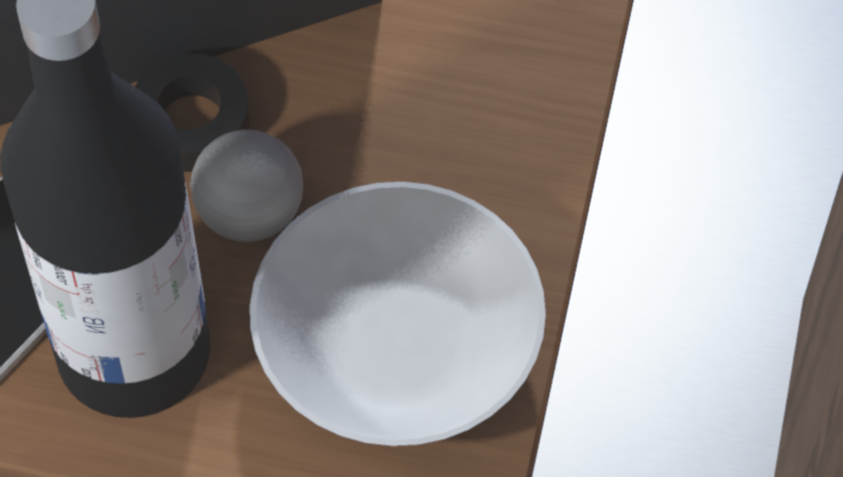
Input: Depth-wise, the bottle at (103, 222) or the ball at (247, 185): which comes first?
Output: bottle
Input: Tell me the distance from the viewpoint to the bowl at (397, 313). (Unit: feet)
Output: 4.0
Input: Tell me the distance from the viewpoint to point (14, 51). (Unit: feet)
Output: 4.0
